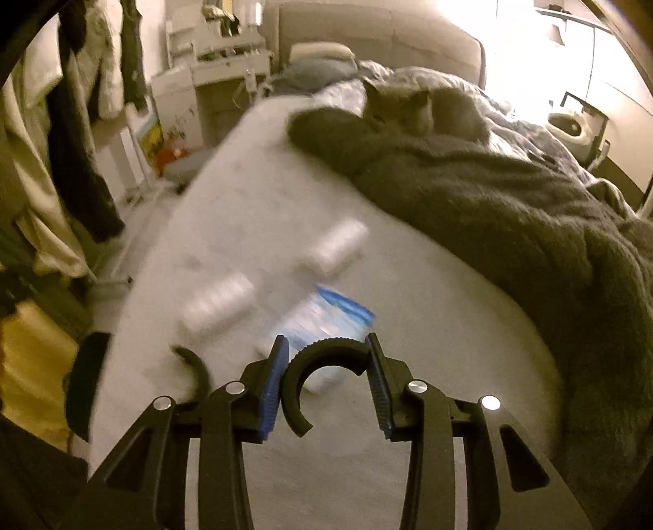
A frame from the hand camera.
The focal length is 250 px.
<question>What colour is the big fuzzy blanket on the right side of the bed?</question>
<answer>The fuzzy blanket is dark grey.</answer>
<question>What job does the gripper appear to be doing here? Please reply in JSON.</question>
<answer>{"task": "picking up items lying on a bed, apparently to tidy it"}</answer>
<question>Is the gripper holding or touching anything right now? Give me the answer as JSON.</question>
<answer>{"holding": true, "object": "a black curved, C-shaped piece"}</answer>
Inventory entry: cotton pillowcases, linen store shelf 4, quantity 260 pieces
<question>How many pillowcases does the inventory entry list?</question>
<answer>260 pieces</answer>
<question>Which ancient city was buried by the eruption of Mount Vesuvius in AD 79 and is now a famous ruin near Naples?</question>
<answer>The city was Pompeii.</answer>
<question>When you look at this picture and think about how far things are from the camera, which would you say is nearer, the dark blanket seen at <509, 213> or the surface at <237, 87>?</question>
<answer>The dark blanket seen at <509, 213>.</answer>
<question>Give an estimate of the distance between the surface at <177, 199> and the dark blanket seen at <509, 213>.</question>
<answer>52.6 inches.</answer>
